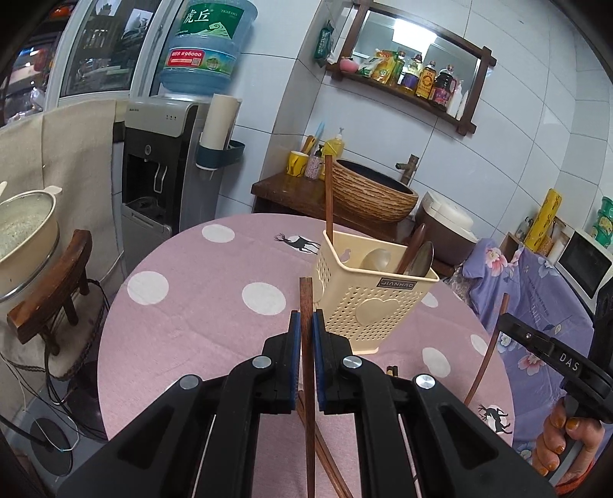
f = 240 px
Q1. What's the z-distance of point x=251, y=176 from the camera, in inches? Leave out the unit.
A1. 33.0

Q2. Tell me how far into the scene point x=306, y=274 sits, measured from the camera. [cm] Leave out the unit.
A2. 44.4

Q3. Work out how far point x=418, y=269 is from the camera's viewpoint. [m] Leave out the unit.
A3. 0.281

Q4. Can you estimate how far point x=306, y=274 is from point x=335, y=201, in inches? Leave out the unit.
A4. 18.6

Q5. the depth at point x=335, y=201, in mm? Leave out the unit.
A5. 841

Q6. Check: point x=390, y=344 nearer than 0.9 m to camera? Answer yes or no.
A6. yes

